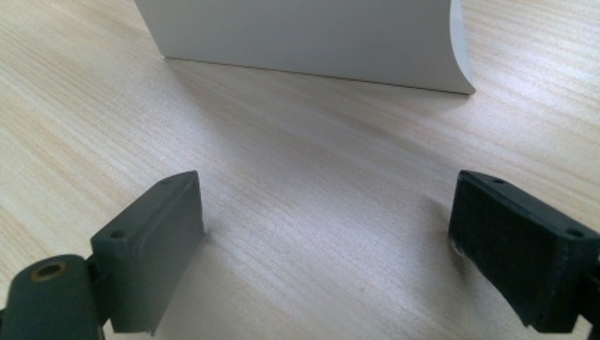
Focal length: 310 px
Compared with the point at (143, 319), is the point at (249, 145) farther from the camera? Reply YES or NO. YES
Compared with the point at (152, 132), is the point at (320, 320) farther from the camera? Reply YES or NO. NO
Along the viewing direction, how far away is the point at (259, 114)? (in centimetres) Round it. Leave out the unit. 13
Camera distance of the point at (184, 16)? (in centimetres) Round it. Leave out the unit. 12
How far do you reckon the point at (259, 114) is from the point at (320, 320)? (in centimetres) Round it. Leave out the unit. 8
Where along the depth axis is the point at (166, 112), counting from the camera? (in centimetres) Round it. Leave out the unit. 13
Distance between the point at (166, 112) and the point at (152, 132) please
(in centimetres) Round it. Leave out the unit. 1
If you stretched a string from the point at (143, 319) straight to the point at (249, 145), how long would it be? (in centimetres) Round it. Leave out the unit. 7
